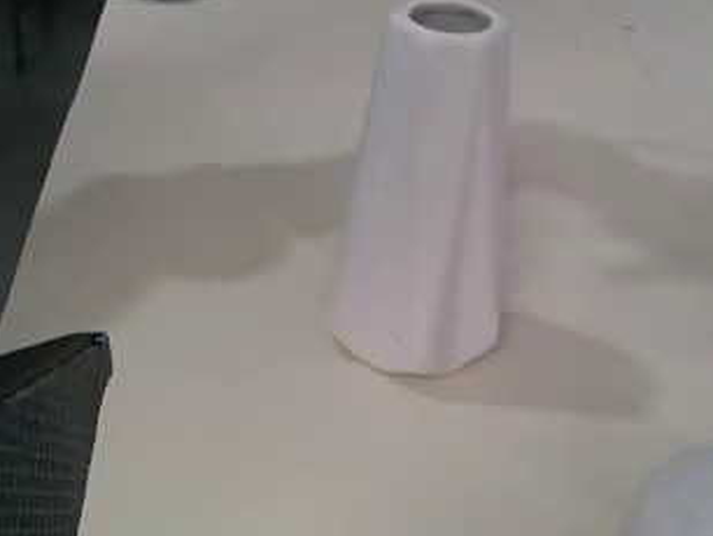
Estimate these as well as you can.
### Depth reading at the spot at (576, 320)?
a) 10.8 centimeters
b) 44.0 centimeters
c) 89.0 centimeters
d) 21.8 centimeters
b) 44.0 centimeters

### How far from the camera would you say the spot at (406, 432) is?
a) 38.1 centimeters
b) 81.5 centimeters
a) 38.1 centimeters

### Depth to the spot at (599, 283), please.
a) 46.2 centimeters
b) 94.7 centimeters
a) 46.2 centimeters

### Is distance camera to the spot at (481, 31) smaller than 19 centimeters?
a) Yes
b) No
b) No

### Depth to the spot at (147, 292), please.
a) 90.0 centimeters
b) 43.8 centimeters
b) 43.8 centimeters

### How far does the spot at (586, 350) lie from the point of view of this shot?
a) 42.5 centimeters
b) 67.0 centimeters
a) 42.5 centimeters

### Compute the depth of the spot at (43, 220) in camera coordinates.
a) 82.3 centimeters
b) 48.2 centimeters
b) 48.2 centimeters

